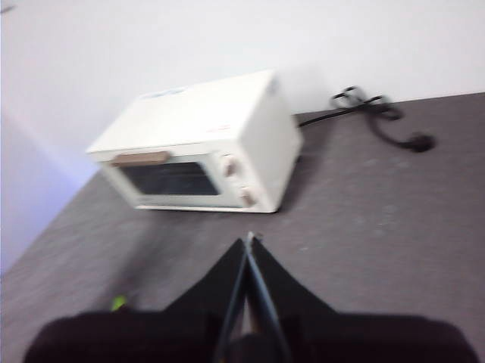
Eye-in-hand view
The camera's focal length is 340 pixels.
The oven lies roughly 0.420 m from the fingertips.
